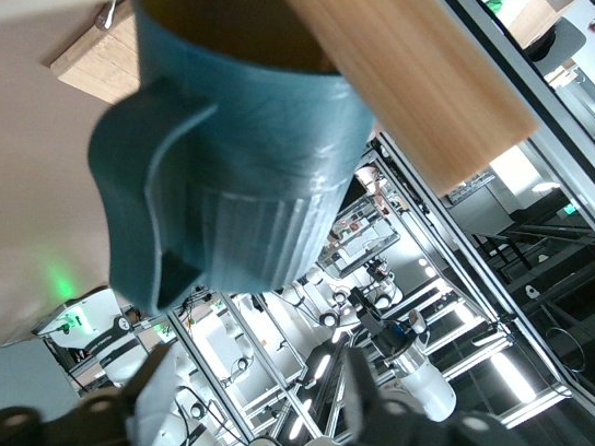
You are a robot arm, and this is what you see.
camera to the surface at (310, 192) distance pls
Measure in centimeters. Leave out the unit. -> 12.7
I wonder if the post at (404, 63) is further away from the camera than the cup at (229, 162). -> Nope.
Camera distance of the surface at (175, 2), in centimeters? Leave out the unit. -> 9.8
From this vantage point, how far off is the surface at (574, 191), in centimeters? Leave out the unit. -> 46.2
